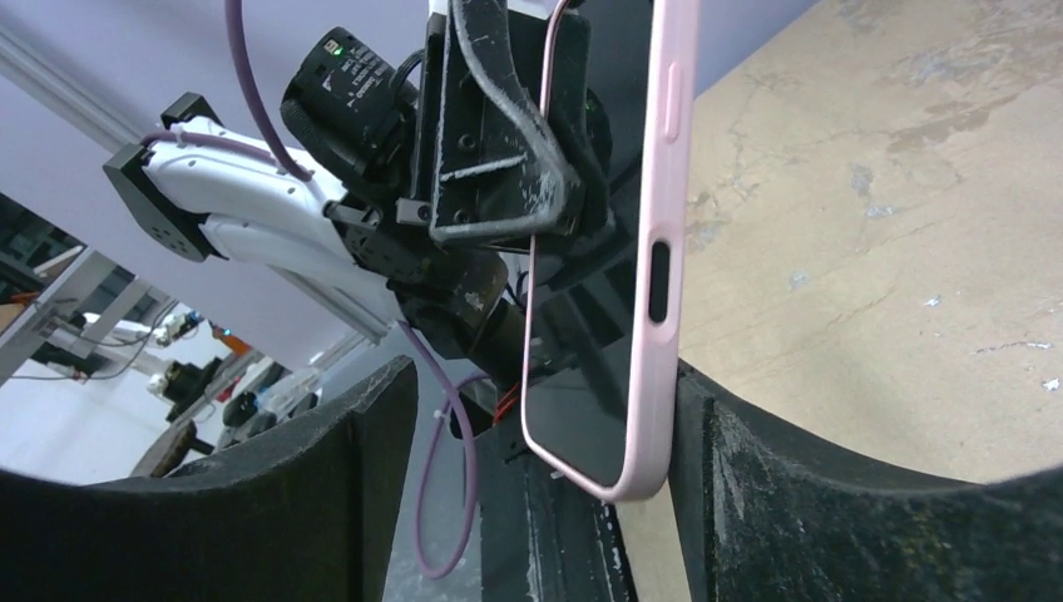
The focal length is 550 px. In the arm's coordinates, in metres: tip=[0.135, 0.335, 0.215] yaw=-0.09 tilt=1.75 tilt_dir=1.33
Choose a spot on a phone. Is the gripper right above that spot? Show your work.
Phone: pixel (589, 314)
Spot straight below the gripper: (561, 387)
Error right in the image ≈ 0.020 m
Error up in the image ≈ 0.005 m
Image right, in the arm's axes = (cos(yaw), sin(yaw)) = (cos(-0.09), sin(-0.09)) = (0.996, -0.090)
Image up, in the arm's axes = (-sin(yaw), cos(yaw)) = (0.090, 0.996)
Move = error right × image right + error up × image up = 0.020 × (0.996, -0.090) + 0.005 × (0.090, 0.996) = (0.020, 0.003) m
Target = tip + move = (0.135, 0.335) + (0.020, 0.003) = (0.155, 0.338) m
Distance to move = √(0.020² + 0.003²) = 0.02022 m
Lined up (within 0.02 m)? 0.02022 ≥ 0.02, so no
